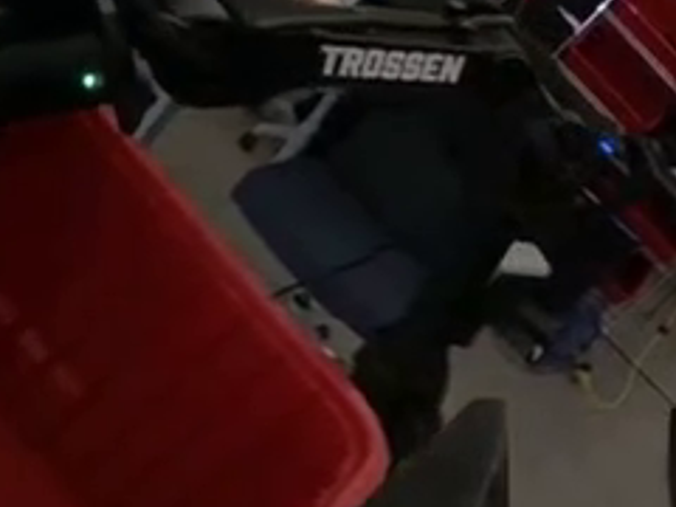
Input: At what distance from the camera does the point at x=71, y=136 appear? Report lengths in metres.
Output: 0.599
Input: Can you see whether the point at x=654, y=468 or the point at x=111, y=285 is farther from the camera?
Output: point at x=654, y=468
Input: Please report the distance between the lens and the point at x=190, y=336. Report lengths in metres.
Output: 0.596
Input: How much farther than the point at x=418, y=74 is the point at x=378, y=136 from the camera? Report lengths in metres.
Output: 1.813
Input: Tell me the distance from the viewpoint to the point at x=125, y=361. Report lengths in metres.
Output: 0.615
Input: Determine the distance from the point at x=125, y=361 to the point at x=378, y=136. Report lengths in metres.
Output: 1.822
